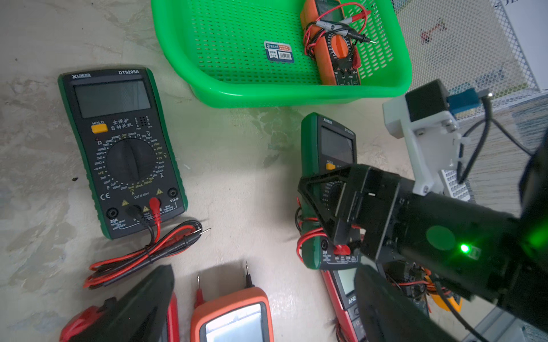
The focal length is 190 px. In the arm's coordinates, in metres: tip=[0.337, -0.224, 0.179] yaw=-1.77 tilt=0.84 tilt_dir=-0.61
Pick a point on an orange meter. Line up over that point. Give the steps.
Orange meter: pixel (235, 317)
Where the gripper would land: (213, 245)
Offset right in the image ≈ 0.018 m
Offset up in the image ≈ -0.060 m
Image right, in the arm's axes = (cos(yaw), sin(yaw)) = (cos(-1.77), sin(-1.77)) = (-0.198, -0.980)
Image up, in the arm's axes = (-sin(yaw), cos(yaw)) = (0.980, -0.198)
Move = offset right × image right + offset up × image up = 0.018 × (-0.198, -0.980) + (-0.060) × (0.980, -0.198) = (-0.062, -0.006) m
New position = tip + move = (0.337, -0.224) + (-0.062, -0.006) = (0.275, -0.230) m
Length of the move = √((-0.062)² + (-0.006)²) = 0.062 m
Lined up already (within 0.02 m)? 0.062 ≥ 0.02, so no
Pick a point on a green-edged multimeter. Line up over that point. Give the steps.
Green-edged multimeter: pixel (111, 99)
Where the gripper would land: (213, 245)
Offset right in the image ≈ -0.121 m
Offset up in the image ≈ 0.143 m
Image right, in the arm's axes = (cos(yaw), sin(yaw)) = (cos(-1.77), sin(-1.77)) = (-0.198, -0.980)
Image up, in the arm's axes = (-sin(yaw), cos(yaw)) = (0.980, -0.198)
Move = offset right × image right + offset up × image up = -0.121 × (-0.198, -0.980) + 0.143 × (0.980, -0.198) = (0.164, 0.090) m
New position = tip + move = (0.337, -0.224) + (0.164, 0.090) = (0.501, -0.134) m
Length of the move = √(0.164² + 0.090²) = 0.187 m
Lined up already (within 0.02 m)? 0.187 ≥ 0.02, so no
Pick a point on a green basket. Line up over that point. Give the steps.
Green basket: pixel (212, 34)
Where the gripper would land: (213, 245)
Offset right in the image ≈ -0.024 m
Offset up in the image ≈ 0.280 m
Image right, in the arm's axes = (cos(yaw), sin(yaw)) = (cos(-1.77), sin(-1.77)) = (-0.198, -0.980)
Image up, in the arm's axes = (-sin(yaw), cos(yaw)) = (0.980, -0.198)
Move = offset right × image right + offset up × image up = -0.024 × (-0.198, -0.980) + 0.280 × (0.980, -0.198) = (0.279, -0.032) m
New position = tip + move = (0.337, -0.224) + (0.279, -0.032) = (0.616, -0.256) m
Length of the move = √(0.279² + (-0.032)²) = 0.281 m
Lined up already (within 0.02 m)? 0.281 ≥ 0.02, so no
